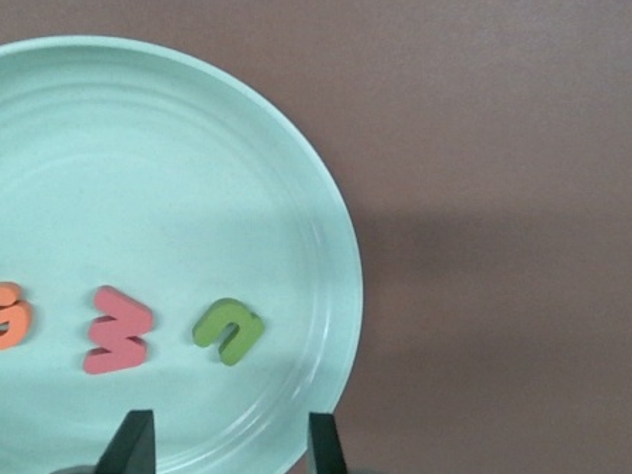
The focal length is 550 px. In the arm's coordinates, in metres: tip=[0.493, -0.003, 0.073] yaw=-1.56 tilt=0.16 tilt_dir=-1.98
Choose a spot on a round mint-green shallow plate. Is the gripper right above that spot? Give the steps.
Round mint-green shallow plate: at (64, 167)
Spot straight below the gripper: (217, 354)
Offset right in the picture ≈ -0.056 m
Offset up in the picture ≈ 0.081 m
Picture right, in the arm's axes = (cos(yaw), sin(yaw)) = (cos(-1.56), sin(-1.56)) = (0.011, -1.000)
Picture up, in the arm's axes = (-sin(yaw), cos(yaw)) = (1.000, 0.011)
Move = offset right × picture right + offset up × picture up = -0.056 × (0.011, -1.000) + 0.081 × (1.000, 0.011) = (0.080, 0.057) m
New position = tip + move = (0.493, -0.003) + (0.080, 0.057) = (0.573, 0.054) m
Length of the move = √(0.080² + 0.057²) = 0.098 m
Lined up (within 0.02 m)? 0.098 ≥ 0.02, so no
